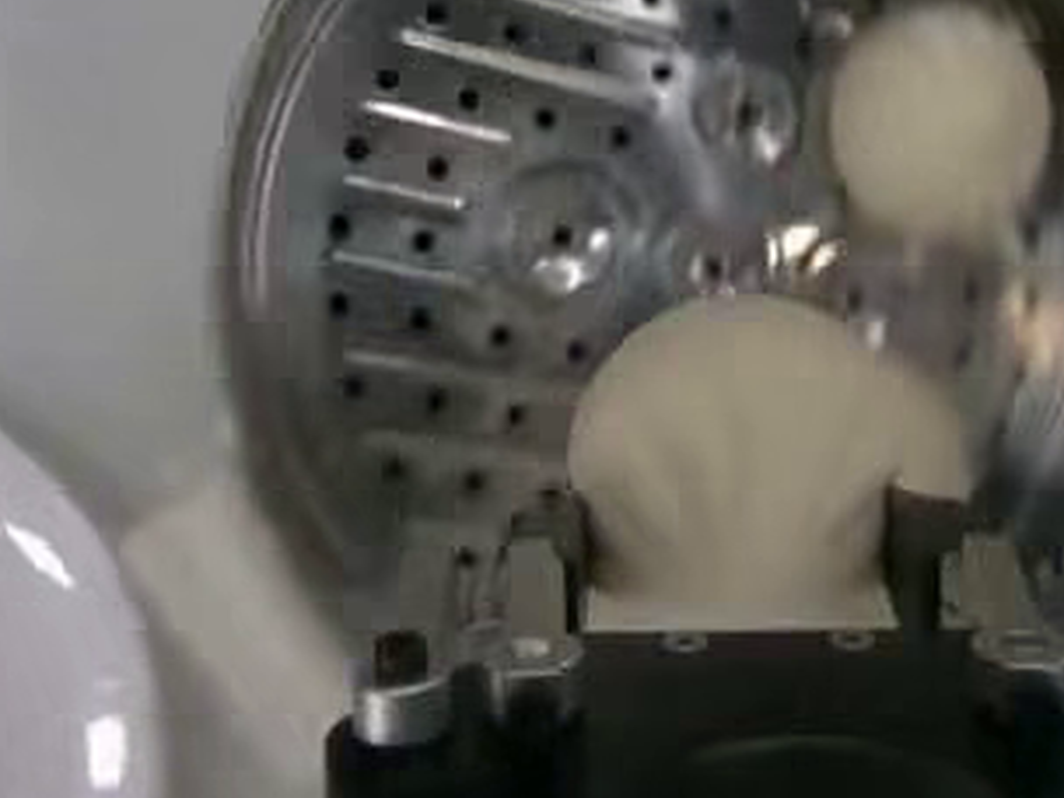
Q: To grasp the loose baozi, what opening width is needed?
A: 7.1 centimetres
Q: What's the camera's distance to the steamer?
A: 35.7 centimetres
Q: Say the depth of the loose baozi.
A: 35.7 centimetres
